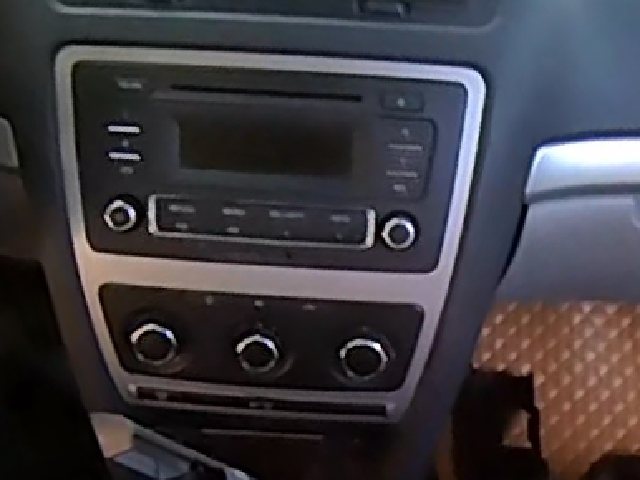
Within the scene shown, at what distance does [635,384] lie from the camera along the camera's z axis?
1.19 metres

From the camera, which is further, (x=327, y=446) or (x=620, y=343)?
(x=620, y=343)

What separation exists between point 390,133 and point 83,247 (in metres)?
0.22

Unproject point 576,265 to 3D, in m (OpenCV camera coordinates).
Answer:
(0.199, 0.020, 0.737)

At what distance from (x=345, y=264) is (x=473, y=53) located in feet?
0.52

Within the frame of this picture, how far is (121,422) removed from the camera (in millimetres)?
499

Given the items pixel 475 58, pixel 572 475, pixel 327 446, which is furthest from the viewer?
pixel 572 475

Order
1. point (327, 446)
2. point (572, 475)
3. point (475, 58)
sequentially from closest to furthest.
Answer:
point (475, 58) → point (327, 446) → point (572, 475)

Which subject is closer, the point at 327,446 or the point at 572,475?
the point at 327,446

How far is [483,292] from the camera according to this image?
67.2 cm

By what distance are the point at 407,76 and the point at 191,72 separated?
0.14m

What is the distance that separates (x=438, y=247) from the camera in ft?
2.08

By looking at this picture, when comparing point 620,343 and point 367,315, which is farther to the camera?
point 620,343

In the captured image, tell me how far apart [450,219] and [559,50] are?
13.1 cm

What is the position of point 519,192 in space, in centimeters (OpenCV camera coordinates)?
(13.5, -3.2, 64.8)

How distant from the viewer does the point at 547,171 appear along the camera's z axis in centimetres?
64.9

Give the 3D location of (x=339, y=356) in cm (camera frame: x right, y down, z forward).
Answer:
(1.3, 8.1, 65.7)

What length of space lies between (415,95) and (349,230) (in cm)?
9.7

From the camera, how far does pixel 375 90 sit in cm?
61.8

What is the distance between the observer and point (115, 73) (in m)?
0.63

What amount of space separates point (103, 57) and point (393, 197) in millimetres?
208

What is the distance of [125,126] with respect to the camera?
632mm

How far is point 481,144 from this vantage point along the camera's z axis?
2.061 ft
